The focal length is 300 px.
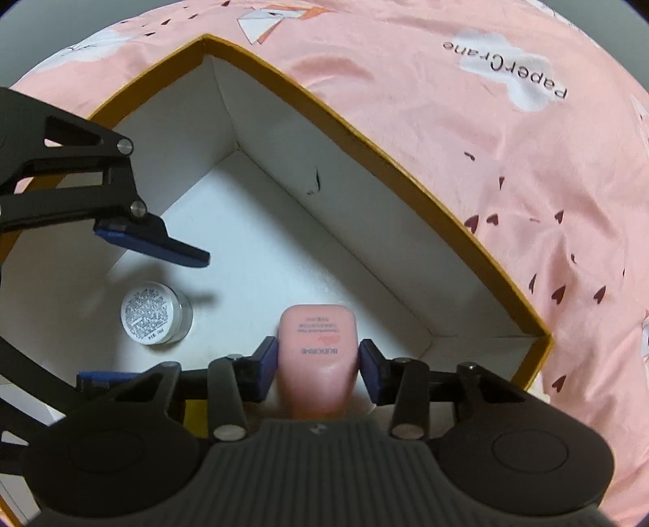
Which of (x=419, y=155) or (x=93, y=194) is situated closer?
(x=93, y=194)

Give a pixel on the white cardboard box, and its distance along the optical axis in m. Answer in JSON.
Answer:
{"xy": [284, 170], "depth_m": 0.176}

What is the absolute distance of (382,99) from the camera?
0.672 ft

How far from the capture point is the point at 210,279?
19.3 centimetres

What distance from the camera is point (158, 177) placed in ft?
0.555

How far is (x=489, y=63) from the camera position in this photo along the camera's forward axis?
253mm

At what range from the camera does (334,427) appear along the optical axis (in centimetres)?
5.4

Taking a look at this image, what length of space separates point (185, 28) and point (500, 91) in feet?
1.173

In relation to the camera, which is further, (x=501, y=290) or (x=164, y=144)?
(x=164, y=144)

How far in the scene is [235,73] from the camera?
120 mm

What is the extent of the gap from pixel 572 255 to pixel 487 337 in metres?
0.123

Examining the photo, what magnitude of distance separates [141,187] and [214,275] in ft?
0.251

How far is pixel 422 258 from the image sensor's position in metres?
0.126

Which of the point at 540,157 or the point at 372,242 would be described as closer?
the point at 372,242

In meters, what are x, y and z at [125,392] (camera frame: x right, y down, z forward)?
(-0.051, 0.032, 0.064)

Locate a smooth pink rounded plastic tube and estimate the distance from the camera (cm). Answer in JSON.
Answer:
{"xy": [317, 344], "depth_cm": 13.9}

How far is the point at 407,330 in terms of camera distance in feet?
0.616

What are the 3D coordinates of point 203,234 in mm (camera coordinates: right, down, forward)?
(-80, -27, 199)
